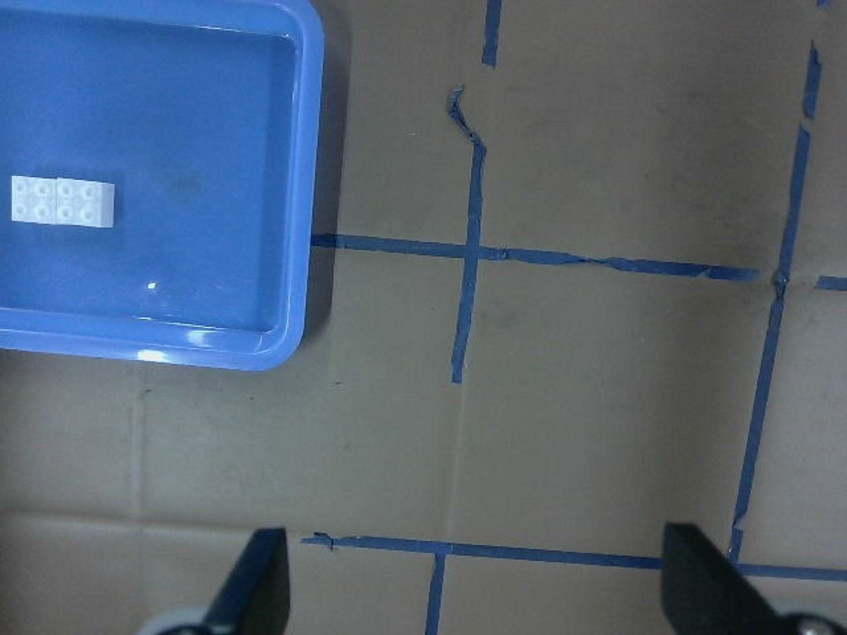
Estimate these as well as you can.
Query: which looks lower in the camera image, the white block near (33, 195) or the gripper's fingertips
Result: the gripper's fingertips
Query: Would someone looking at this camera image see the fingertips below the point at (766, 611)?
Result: no
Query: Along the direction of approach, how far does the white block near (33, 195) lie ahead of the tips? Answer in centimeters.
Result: 28.8 cm
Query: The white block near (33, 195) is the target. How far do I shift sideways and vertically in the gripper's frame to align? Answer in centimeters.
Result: 29.2 cm left / 11.3 cm up
